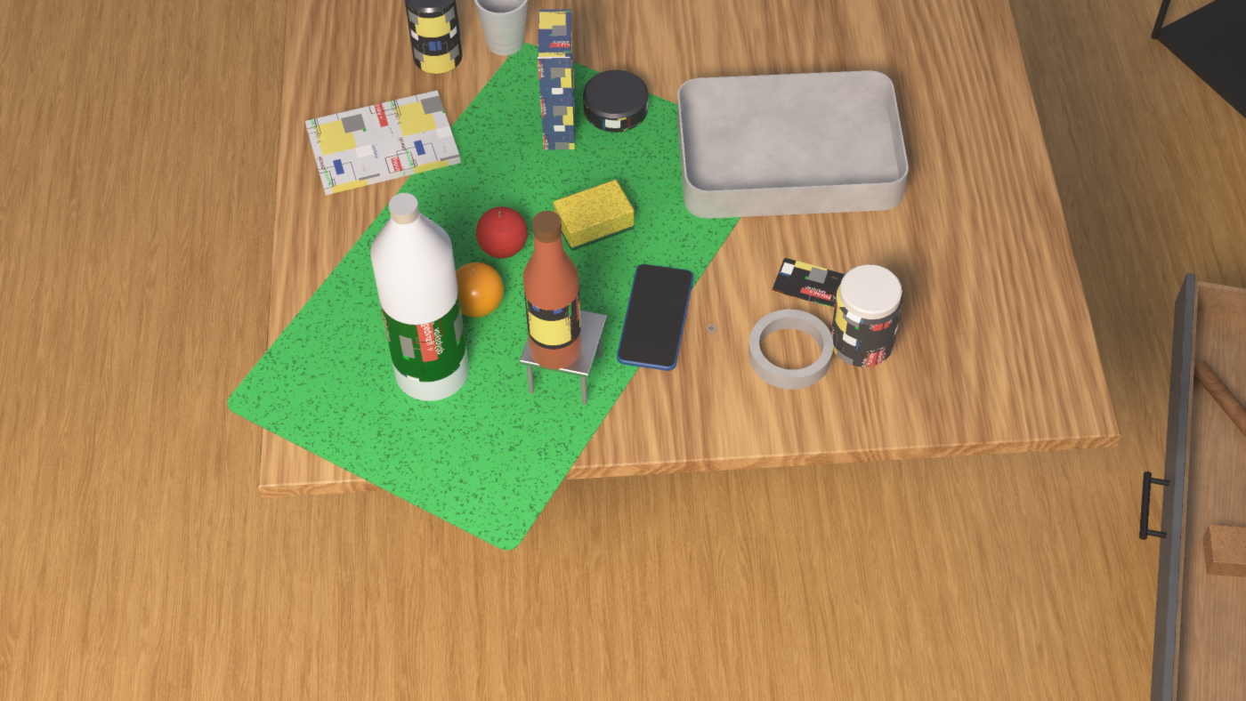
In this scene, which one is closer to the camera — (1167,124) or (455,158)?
(455,158)

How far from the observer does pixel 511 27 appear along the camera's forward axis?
2.393 meters

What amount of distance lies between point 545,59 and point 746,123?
0.306 m

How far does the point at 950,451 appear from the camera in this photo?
82.82 inches

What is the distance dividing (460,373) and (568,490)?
0.765 m

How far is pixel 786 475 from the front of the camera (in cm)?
286.4

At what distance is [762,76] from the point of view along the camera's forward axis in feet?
7.704

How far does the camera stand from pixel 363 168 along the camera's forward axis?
2.319 metres

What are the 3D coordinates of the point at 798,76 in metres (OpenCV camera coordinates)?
(0.228, -0.354, 2.352)

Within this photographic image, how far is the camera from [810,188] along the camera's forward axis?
224.2cm

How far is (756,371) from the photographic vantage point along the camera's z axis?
2145 millimetres

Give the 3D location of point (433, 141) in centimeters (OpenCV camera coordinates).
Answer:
(-24.4, -26.9, 234.3)

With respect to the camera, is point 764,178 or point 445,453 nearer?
point 445,453

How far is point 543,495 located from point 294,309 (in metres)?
0.408

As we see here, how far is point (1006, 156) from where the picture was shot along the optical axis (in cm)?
233.8

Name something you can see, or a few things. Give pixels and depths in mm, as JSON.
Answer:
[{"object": "book", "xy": [382, 142], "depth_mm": 2343}, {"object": "phone", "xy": [655, 317], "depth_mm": 2186}]

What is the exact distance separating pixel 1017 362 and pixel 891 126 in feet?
1.256

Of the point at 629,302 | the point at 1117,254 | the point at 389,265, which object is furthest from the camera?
the point at 1117,254
